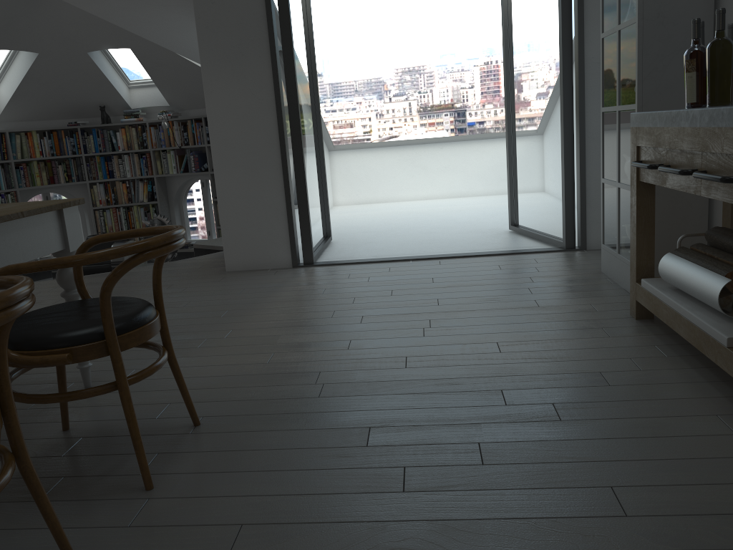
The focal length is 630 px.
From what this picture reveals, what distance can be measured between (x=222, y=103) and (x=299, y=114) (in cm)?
57

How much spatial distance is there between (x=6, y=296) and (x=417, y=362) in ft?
5.81

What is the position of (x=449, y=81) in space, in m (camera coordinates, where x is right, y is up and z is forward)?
(2.69, 5.63, 20.48)

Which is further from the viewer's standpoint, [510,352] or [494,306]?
[494,306]

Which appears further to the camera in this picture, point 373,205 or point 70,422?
point 373,205

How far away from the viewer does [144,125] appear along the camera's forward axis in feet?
29.8

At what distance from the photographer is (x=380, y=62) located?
21.0 m

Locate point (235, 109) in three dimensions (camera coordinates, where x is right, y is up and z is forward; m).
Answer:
(-0.96, 1.07, 4.65)

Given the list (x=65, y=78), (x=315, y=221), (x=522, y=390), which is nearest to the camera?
(x=522, y=390)

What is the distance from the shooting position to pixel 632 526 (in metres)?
1.52

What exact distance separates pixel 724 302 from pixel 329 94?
20293 mm

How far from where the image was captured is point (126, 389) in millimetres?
1833

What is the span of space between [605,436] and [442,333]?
45.9 inches

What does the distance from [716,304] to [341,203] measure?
671cm

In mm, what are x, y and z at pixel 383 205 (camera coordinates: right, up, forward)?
(220, 655, 8299)

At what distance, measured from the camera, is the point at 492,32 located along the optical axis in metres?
19.7

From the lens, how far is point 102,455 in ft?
6.85

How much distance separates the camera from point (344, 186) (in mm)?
8638

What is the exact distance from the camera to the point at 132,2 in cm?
521

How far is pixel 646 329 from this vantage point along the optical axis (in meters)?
2.87

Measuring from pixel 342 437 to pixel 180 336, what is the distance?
154 cm

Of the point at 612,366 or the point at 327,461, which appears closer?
the point at 327,461

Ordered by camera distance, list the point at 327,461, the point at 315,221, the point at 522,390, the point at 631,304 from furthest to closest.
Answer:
1. the point at 315,221
2. the point at 631,304
3. the point at 522,390
4. the point at 327,461
